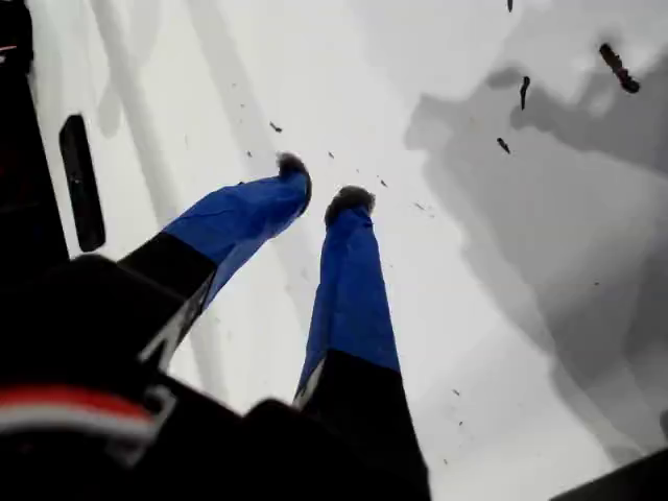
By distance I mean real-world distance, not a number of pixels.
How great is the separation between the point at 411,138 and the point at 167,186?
10.67 inches

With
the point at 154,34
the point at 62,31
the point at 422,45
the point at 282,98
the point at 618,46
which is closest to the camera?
the point at 618,46

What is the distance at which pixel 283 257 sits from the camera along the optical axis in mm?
312

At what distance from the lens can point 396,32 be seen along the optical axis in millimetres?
203

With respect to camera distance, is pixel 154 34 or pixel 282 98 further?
pixel 154 34

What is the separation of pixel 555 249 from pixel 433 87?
2.98 inches

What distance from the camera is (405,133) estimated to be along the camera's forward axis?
0.213 meters

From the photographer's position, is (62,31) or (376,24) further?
(62,31)

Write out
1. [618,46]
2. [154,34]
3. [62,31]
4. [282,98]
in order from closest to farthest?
[618,46], [282,98], [154,34], [62,31]

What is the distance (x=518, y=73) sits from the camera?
17.0 cm

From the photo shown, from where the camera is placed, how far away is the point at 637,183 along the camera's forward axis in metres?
0.152

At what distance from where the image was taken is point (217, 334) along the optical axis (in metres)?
0.423

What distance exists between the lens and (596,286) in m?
0.169

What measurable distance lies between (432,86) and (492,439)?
149 mm

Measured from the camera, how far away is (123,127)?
1.516ft

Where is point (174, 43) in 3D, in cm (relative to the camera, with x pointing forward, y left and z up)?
(34.4, 10.4, 13.9)

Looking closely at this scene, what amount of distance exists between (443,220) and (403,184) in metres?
0.025

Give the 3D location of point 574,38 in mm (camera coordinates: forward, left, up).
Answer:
(154, -72, 63)

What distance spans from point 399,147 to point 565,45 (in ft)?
0.251

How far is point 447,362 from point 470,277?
0.150ft

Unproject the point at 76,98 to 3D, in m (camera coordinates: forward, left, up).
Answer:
(0.543, 0.267, 0.160)

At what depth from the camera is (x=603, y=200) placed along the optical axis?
6.30 inches

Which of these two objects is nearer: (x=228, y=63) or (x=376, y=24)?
(x=376, y=24)
